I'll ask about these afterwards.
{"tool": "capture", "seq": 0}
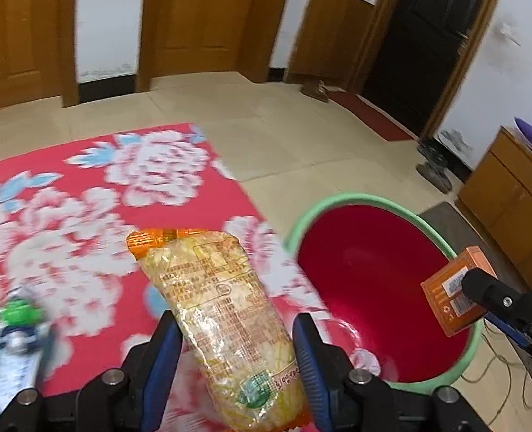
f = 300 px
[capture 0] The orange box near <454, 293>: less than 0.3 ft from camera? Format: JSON {"result": false}
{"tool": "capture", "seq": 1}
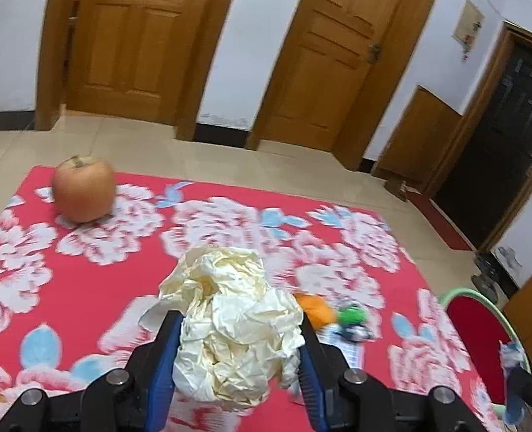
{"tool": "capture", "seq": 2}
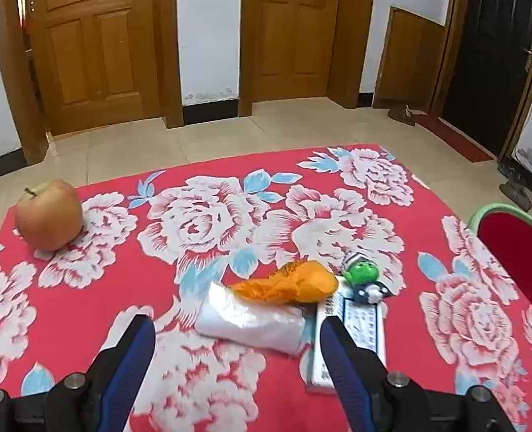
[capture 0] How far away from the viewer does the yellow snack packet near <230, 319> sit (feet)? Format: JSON {"result_ft": 0.4}
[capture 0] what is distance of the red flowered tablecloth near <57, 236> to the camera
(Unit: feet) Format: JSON {"result_ft": 0.7}
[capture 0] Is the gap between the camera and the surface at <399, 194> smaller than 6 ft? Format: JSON {"result": true}
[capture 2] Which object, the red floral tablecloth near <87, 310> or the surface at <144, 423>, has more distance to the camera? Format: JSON {"result": "red floral tablecloth near <87, 310>"}
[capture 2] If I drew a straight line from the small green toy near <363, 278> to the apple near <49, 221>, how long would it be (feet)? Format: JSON {"result_ft": 0.9}
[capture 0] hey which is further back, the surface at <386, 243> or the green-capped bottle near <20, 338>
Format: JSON {"result": "surface at <386, 243>"}
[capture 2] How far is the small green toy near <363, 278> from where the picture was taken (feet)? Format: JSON {"result_ft": 0.7}
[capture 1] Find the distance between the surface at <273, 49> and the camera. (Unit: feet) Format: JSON {"result_ft": 5.2}
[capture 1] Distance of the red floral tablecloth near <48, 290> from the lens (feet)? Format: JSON {"result_ft": 0.6}
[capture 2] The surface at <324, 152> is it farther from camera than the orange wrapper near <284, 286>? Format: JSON {"result": true}
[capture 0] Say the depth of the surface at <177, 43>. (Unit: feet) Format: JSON {"result_ft": 5.7}
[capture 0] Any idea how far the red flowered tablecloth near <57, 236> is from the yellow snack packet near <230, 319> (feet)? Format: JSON {"result_ft": 0.6}
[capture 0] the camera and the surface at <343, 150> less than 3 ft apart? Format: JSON {"result": false}
